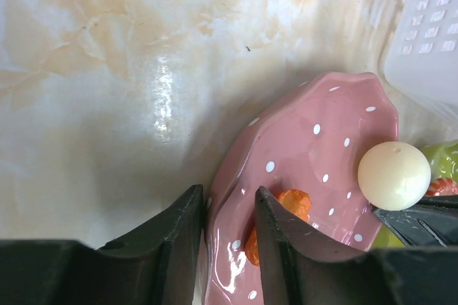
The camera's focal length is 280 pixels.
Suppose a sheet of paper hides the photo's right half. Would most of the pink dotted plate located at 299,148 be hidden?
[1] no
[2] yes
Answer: [2]
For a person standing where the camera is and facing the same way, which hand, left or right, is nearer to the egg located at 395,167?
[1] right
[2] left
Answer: [1]
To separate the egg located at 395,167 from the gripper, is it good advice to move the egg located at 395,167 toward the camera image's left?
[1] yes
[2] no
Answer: [2]
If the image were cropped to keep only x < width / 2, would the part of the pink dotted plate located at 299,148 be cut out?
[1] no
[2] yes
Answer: [2]
